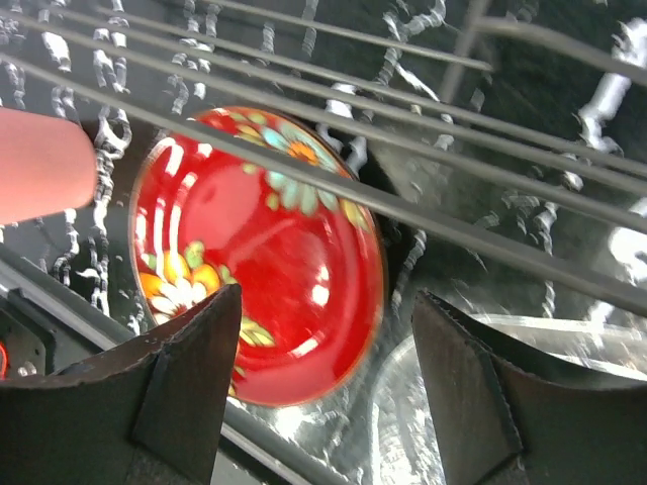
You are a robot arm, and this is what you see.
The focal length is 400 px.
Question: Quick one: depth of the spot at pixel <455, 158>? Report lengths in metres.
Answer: Depth: 0.166m.

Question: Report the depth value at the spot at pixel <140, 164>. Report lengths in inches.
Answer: Its depth is about 9.7in.

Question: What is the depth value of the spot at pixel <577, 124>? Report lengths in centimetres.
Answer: Looks like 14.5cm.

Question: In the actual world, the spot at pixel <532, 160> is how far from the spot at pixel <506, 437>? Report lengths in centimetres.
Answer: My estimate is 11.8cm.

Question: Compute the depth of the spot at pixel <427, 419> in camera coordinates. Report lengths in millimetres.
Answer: About 195mm from the camera.

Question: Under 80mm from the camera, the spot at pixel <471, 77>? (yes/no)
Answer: No.

